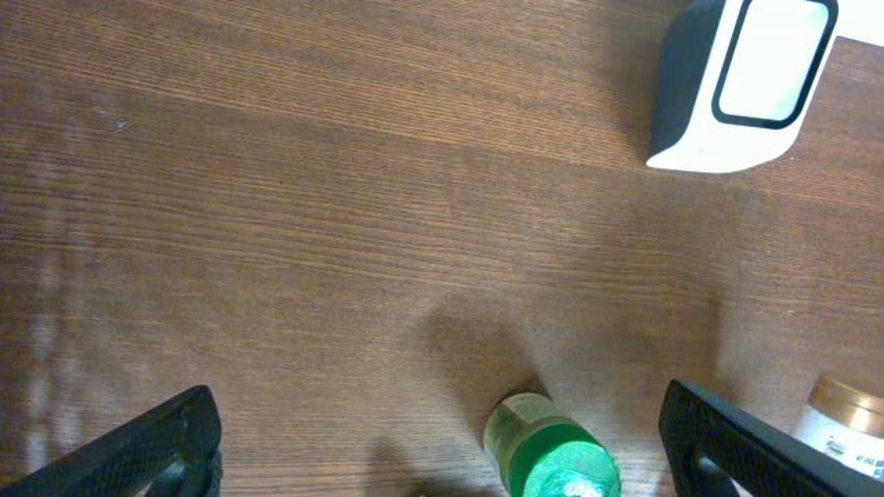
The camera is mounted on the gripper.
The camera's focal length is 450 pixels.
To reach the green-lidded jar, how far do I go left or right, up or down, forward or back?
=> Right by 6.7 cm, down by 16.4 cm, forward by 11.6 cm
